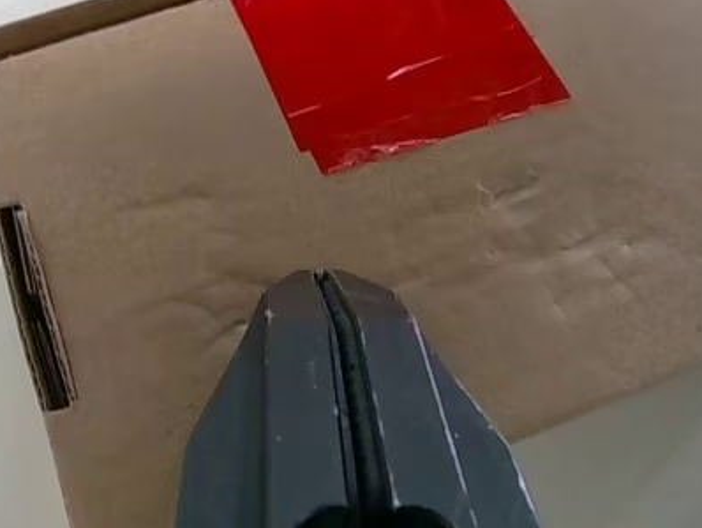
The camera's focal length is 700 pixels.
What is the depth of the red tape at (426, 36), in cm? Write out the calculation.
Actual span ≈ 4.5 cm
Endpoints: (270, 85), (511, 10)
Apparent span = √((511 - 270)² + (85 - 10)²) = 252 px
Depth = focal length · actual span / apparent span = 700 · 4.5 / 252 = 12.5 cm
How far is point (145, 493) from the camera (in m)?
0.092
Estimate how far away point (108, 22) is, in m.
0.125
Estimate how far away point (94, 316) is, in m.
0.102
